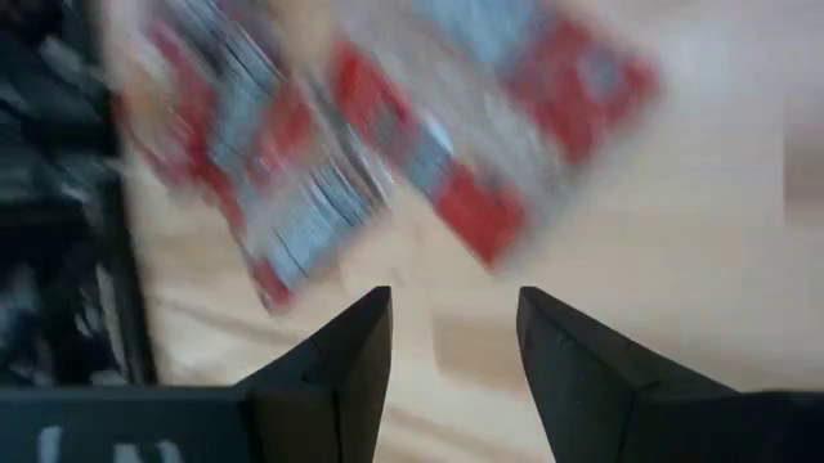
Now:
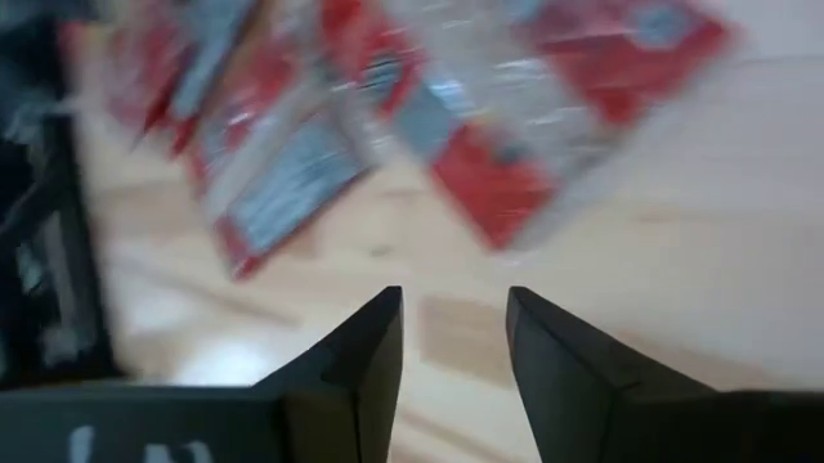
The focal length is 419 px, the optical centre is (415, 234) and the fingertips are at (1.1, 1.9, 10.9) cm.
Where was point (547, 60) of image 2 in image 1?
[517, 106]
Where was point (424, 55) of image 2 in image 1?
[418, 104]
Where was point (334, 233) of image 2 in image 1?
[356, 264]
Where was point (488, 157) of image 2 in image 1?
[478, 187]
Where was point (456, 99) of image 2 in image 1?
[446, 140]
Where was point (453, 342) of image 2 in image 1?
[468, 355]
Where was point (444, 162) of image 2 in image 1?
[442, 194]
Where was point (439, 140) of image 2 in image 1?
[436, 176]
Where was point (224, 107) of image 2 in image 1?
[255, 157]
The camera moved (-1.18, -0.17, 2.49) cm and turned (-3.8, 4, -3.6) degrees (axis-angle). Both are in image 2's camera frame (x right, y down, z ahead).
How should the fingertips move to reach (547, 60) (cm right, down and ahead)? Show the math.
In image 1: (517, 106)
Lens distortion: small
Corrected for the turn = (517, 106) rotated by (3.8, -4, 3.6) degrees = (497, 83)
Shift in x = 497 - 547 = -50 px
Pixels from centre = 497 - 415 = 82 px
Depth = (focal length · move right - pixels from centre · move ahead) / shift = (419 · (-1.18) - 82 · 2.49) / (-50) = (-494.42 - 204.18) / (-50) = -698.6 / (-50) = 14.0 cm
Right of the camera = (x - centre x) · depth / focal length = (547 - 415) · 14.0 / 419 = 4.4 cm
Down from the camera = (y - centre y) · depth / focal length = (60 - 234) · 14.0 / 419 = -5.8 cm
From the fingertips = (right, down, depth) - fingertips = (4.4, -5.8, 14.0) - (1.1, 1.9, 10.9) = (3.3, -7.7, 3.1) cm
Between the fingers? no
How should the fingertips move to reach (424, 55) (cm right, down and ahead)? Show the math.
In image 1: (418, 104)
Lens distortion: small
Corrected for the turn = (418, 104) rotated by (3.8, -4, 3.6) degrees = (398, 72)
Shift in x = 398 - 424 = -26 px
Pixels from centre = 398 - 415 = -17 px
Depth = (focal length · move right - pixels from centre · move ahead) / shift = (419 · (-1.18) - (-17) · 2.49) / (-26) = (-494.42 - (-42.33)) / (-26) = -452.09 / (-26) = 17.4 cm
Right of the camera = (x - centre x) · depth / focal length = (424 - 415) · 17.4 / 419 = 0.4 cm
Down from the camera = (y - centre y) · depth / focal length = (55 - 234) · 17.4 / 419 = -7.4 cm
From the fingertips = (right, down, depth) - fingertips = (0.4, -7.4, 17.4) - (1.1, 1.9, 10.9) = (-0.7, -9.3, 6.5) cm
Between the fingers? no
